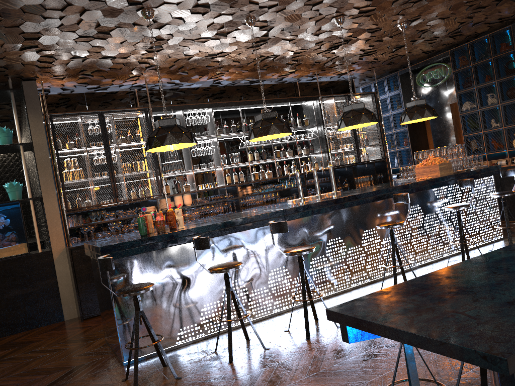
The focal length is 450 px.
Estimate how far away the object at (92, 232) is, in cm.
694.3
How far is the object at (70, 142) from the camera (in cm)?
706.6
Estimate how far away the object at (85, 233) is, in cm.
690.1
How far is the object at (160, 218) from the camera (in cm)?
490.1
